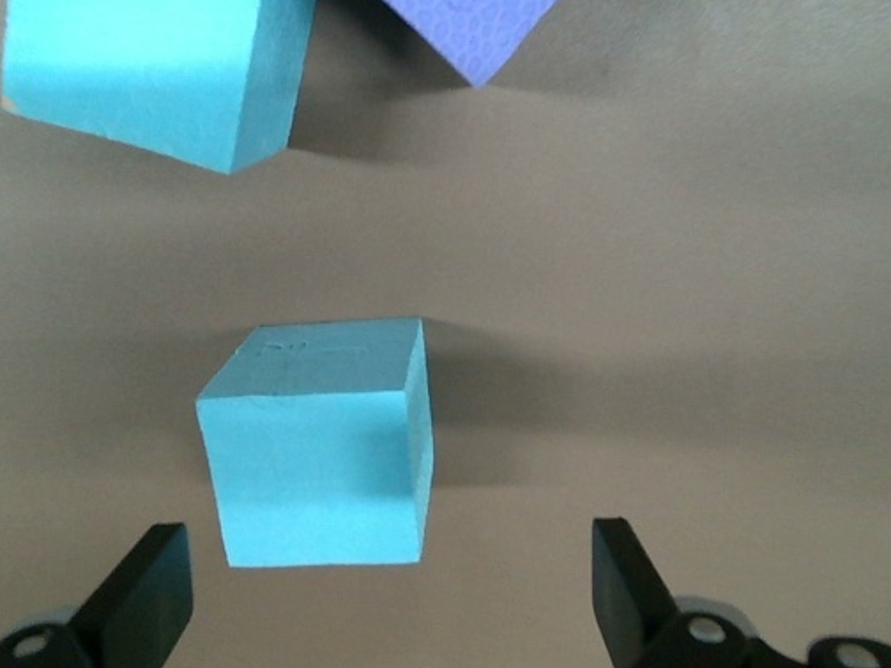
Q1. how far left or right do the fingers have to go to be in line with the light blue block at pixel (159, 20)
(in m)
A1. Should be 0.056 m to the left.

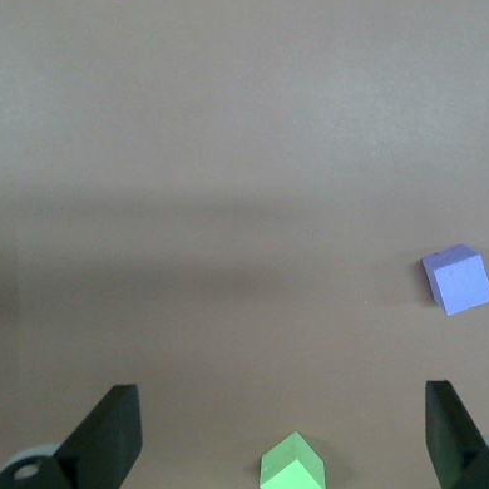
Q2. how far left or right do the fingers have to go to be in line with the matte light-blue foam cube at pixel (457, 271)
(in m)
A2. Should be 0.178 m to the right.

